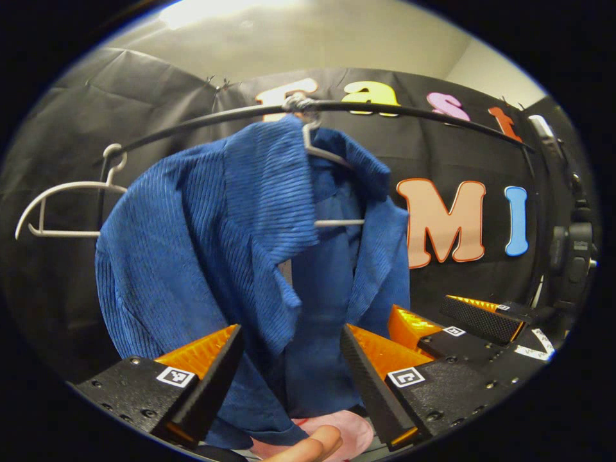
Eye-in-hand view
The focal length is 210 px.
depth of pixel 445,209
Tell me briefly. Pixel 445,209 sits about 50.8 centimeters away.
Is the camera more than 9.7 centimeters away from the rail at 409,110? Yes.
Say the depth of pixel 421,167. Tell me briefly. It's 53.6 centimeters away.
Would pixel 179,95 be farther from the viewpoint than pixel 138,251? Yes.
